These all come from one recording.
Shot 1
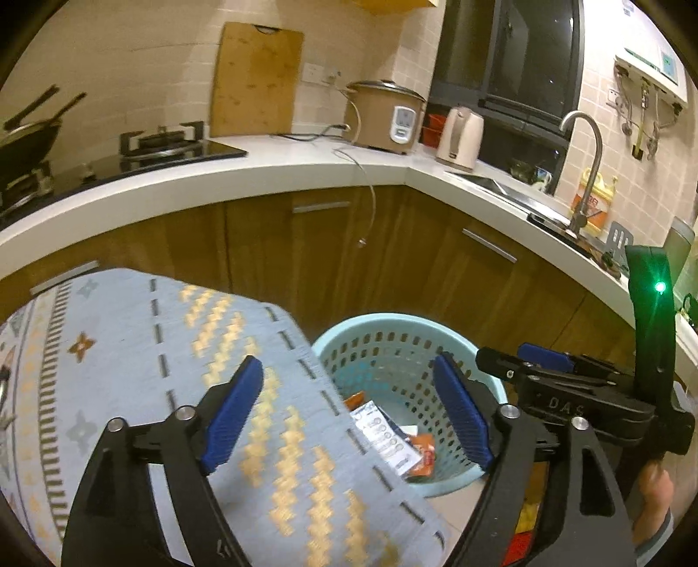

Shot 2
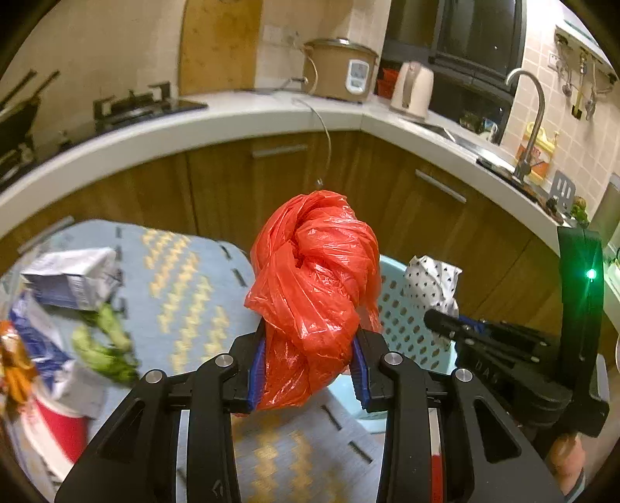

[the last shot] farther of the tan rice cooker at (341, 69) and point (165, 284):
the tan rice cooker at (341, 69)
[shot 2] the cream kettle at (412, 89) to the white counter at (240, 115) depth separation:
324 mm
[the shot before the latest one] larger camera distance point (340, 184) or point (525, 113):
point (525, 113)
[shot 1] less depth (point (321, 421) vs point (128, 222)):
point (321, 421)
